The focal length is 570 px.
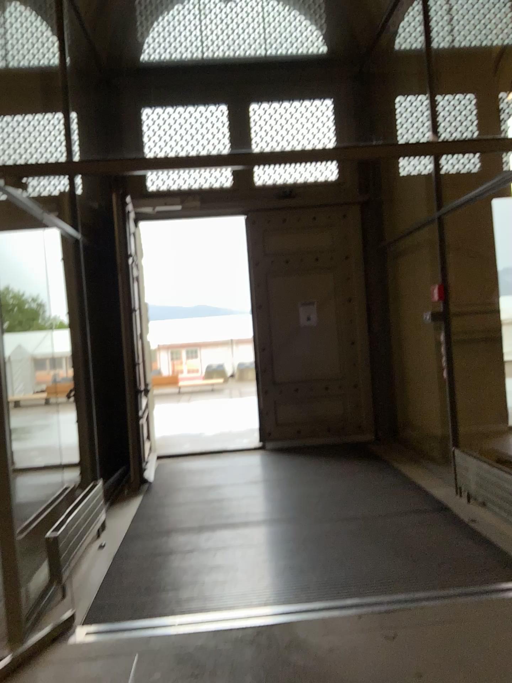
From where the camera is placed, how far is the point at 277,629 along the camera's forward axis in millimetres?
2742

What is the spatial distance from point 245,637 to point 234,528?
5.03 feet

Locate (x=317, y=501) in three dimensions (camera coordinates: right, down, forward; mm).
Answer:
(498, 1338, 4727)

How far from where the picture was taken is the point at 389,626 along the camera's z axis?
269 cm

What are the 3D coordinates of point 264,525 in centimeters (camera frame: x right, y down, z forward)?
(5, 138, 425)

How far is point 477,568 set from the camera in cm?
327

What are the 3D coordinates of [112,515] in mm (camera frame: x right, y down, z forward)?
(-1232, 1490, 4863)

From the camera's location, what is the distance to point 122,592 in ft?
10.9

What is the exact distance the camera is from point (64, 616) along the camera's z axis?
10.1 ft

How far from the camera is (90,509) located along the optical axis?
407 cm

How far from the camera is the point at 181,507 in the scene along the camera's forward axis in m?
4.85

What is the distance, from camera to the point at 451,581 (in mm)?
3111

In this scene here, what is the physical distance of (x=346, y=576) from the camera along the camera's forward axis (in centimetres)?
328

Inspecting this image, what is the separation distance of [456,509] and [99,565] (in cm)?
257
